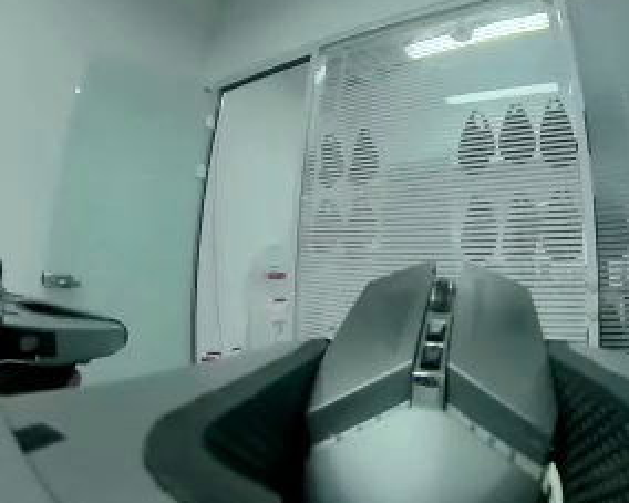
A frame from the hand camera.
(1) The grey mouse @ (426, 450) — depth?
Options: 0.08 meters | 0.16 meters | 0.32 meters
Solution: 0.08 meters
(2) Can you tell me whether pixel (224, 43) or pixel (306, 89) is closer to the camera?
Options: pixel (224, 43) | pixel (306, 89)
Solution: pixel (306, 89)
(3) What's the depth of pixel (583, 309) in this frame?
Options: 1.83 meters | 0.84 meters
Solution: 0.84 meters
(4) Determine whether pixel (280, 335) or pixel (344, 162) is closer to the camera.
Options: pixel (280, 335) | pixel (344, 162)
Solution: pixel (344, 162)
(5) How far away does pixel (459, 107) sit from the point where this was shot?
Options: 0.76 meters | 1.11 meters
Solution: 1.11 meters
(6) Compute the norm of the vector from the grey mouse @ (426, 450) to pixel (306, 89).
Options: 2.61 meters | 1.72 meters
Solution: 1.72 meters
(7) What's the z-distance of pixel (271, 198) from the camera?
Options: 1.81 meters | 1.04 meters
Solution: 1.81 meters
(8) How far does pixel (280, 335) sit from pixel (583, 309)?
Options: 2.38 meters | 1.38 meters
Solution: 1.38 meters
